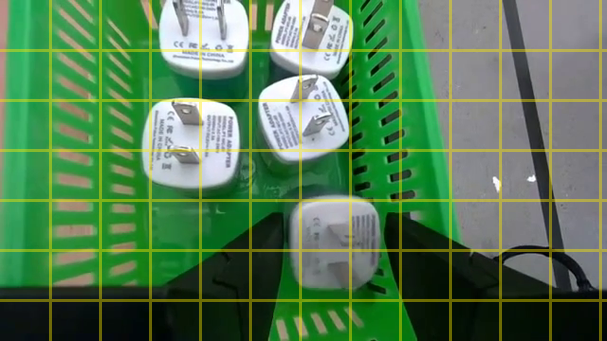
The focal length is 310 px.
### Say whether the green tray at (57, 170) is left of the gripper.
Yep

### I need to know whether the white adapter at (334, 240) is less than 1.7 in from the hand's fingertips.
Yep

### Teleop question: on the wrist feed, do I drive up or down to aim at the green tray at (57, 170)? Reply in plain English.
The gripper should go up.

